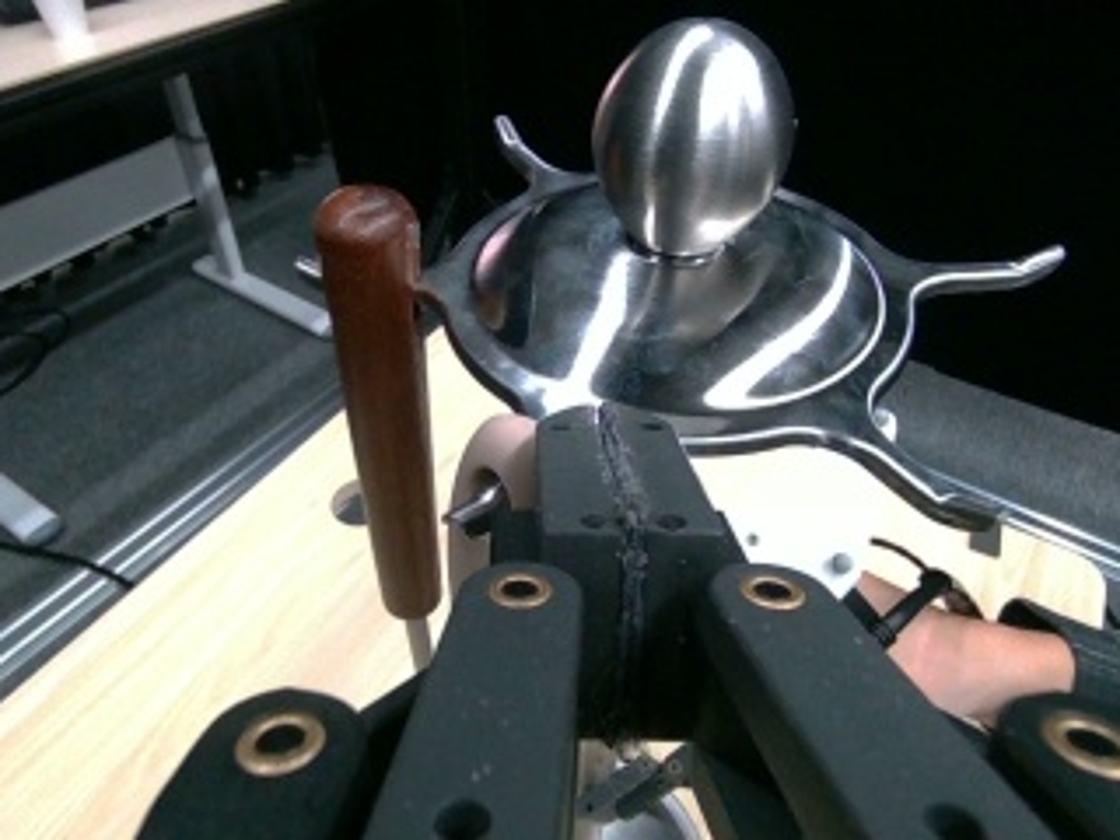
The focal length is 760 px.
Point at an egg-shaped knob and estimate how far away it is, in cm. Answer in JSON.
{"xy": [691, 134], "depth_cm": 11.7}
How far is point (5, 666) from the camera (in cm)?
120.9
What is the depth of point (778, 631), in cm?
6.6
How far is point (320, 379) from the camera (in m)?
1.723
